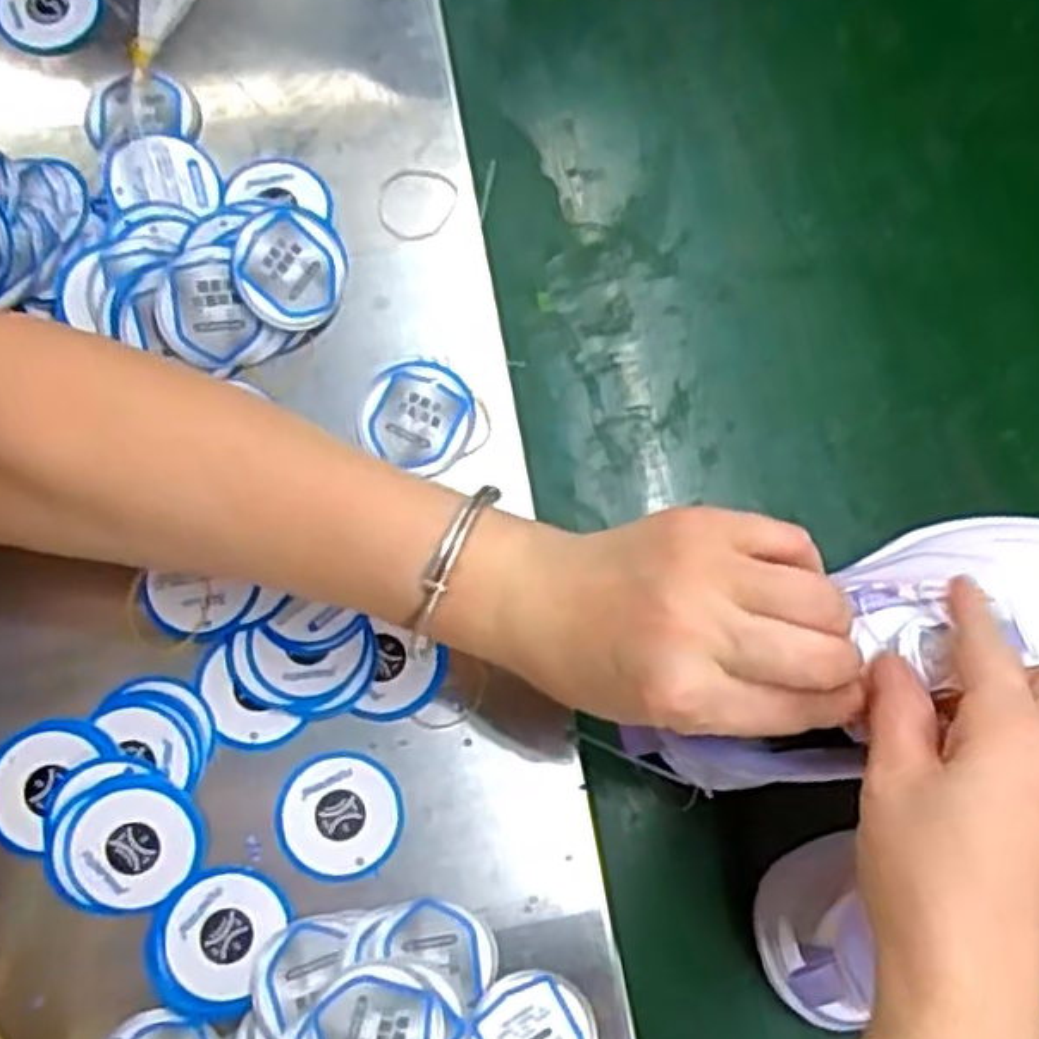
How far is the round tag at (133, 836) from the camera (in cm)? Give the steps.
Edges: (48, 844), (203, 844)
Physical size ≈ 5.9 cm
Size in the image = 203 − 48 = 155 px
Focal length ≈ 1070 px
Distance from the camera = focal length × physical size / size in the image = 1070 × 5.9 / 155 = 40.7 cm
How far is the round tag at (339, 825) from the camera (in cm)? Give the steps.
Edges: (339, 753), (339, 881)
Physical size ≈ 5.1 cm
Size in the image = 881 − 753 = 128 px
Distance from the camera = focal length × physical size / size in the image = 1070 × 5.1 / 128 = 42.6 cm
